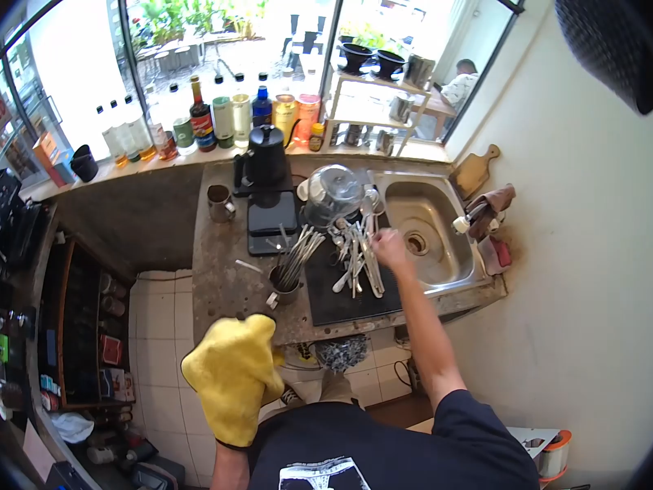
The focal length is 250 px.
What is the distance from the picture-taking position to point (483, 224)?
27.54 inches

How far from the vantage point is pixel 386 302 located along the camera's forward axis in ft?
2.154

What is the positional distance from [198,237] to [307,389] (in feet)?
3.355

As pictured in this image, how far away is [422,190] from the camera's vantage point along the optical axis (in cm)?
93.9

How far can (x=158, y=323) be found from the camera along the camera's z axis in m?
1.187

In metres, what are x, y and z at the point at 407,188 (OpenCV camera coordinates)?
(0.313, -0.217, 0.921)

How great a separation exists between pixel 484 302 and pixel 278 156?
2.775 feet

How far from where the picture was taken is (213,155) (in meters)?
0.779

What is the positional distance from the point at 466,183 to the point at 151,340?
5.983ft

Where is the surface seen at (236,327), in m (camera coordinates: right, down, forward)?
(-0.154, 0.141, 0.394)

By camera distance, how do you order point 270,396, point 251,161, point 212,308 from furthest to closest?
point 251,161 > point 212,308 > point 270,396

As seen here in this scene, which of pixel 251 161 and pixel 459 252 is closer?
pixel 251 161

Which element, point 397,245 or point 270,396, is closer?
point 270,396

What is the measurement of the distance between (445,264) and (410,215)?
238 millimetres

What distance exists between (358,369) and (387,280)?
909 millimetres

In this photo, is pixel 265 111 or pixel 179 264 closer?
pixel 265 111

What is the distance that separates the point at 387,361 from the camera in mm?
1324

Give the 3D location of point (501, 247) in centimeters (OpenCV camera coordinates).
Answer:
(62.4, 0.7, 73.2)

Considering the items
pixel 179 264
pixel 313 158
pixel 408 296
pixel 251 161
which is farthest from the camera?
pixel 179 264

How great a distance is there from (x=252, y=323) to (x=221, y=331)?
0.064m

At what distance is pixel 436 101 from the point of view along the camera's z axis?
1591 millimetres

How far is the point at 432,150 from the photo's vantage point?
979mm

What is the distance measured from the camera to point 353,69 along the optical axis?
0.606 meters
